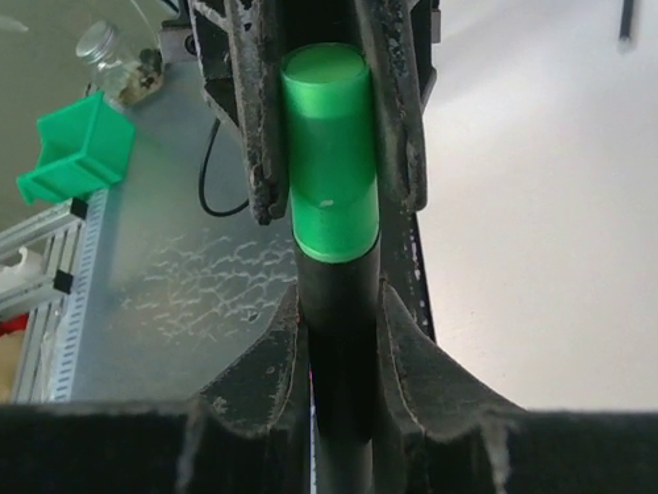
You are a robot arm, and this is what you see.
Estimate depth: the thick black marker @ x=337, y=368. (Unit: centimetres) 11.7 cm.
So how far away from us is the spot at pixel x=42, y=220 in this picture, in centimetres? 89.4 cm.
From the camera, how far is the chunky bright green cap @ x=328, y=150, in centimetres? Approximately 9.4 cm.
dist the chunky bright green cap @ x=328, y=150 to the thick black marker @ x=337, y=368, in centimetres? roughly 4.7 cm
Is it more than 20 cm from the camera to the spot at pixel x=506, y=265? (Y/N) Y
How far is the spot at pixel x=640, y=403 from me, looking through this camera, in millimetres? 383 mm from the camera.
